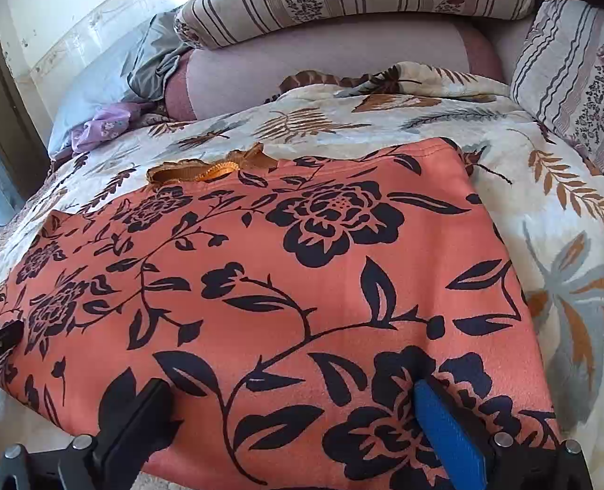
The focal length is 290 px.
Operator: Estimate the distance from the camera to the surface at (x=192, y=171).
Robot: The depth is 30.9 cm.
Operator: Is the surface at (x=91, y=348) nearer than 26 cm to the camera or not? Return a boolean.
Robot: true
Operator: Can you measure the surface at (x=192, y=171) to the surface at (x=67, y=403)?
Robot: Best guess: 27.1 cm.
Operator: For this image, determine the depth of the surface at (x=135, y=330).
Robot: Roughly 12.0 cm from the viewpoint.
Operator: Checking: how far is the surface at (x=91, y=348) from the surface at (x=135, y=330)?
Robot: About 3.0 cm.
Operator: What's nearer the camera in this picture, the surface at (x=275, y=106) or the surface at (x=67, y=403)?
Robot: It's the surface at (x=67, y=403).
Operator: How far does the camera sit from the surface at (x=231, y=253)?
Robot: 16.2 cm.
